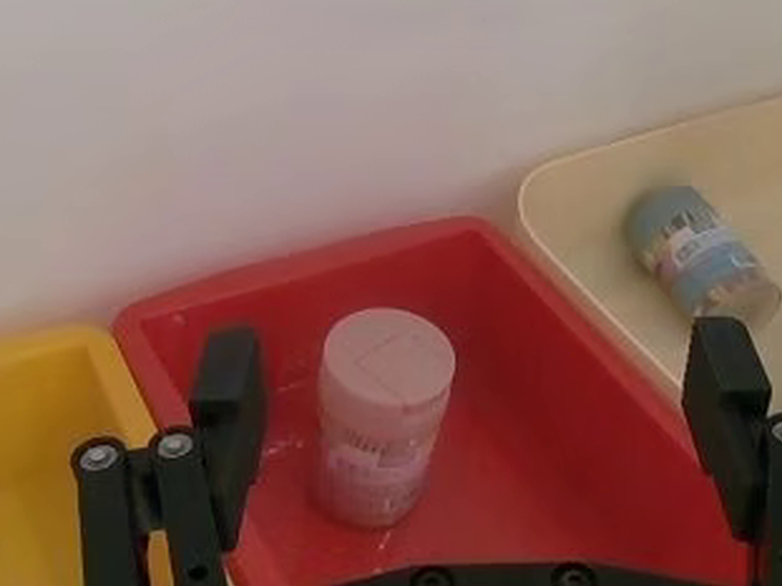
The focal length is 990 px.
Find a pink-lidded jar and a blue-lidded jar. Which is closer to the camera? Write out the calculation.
Pink-lidded jar: pixel (385, 355), depth ≈ 38.4 cm
Blue-lidded jar: pixel (677, 230), depth ≈ 56.6 cm
Comparison: 38.4 < 56.6
Answer: pink-lidded jar
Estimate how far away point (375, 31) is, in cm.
40.3
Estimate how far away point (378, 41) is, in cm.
40.7
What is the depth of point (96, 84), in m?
0.334
